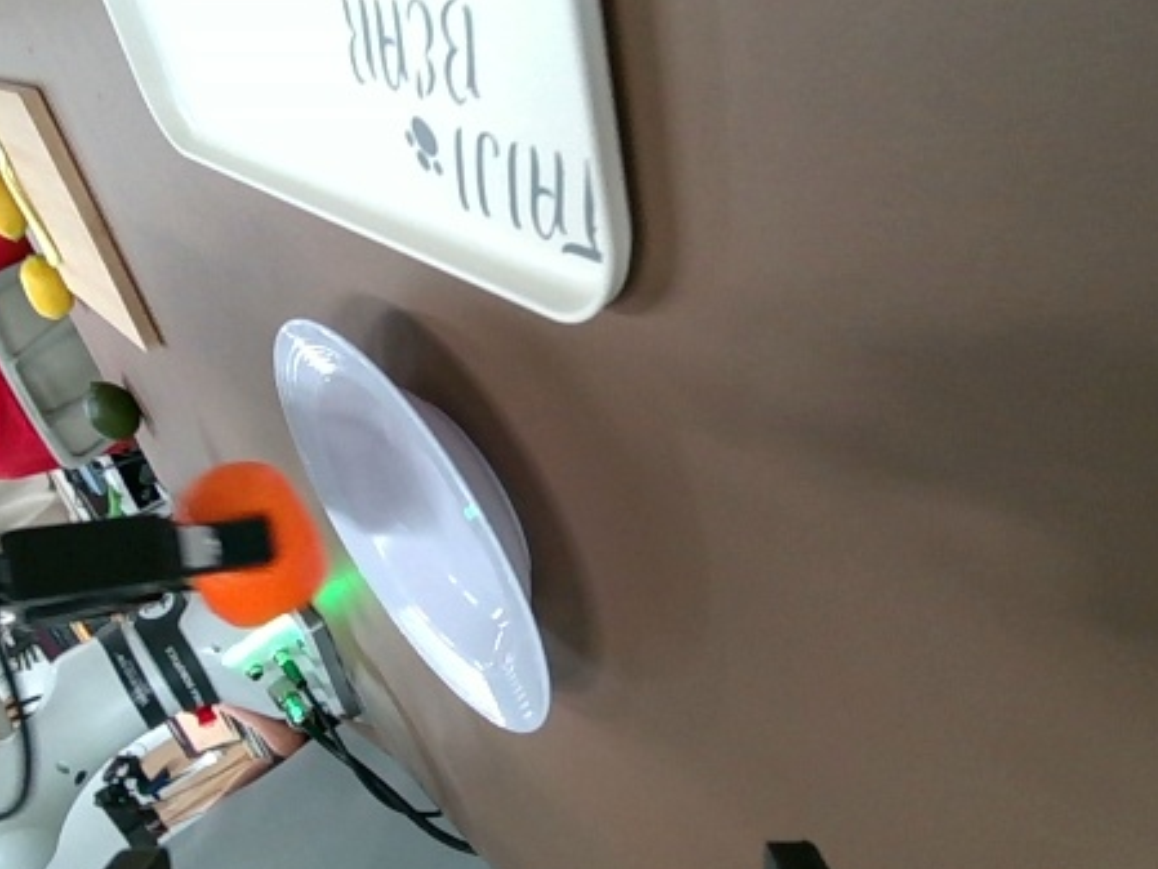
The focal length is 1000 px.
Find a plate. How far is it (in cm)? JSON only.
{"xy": [419, 509], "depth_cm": 50.5}
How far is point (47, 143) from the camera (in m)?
0.82
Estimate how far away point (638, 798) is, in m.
0.49
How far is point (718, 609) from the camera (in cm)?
33.5
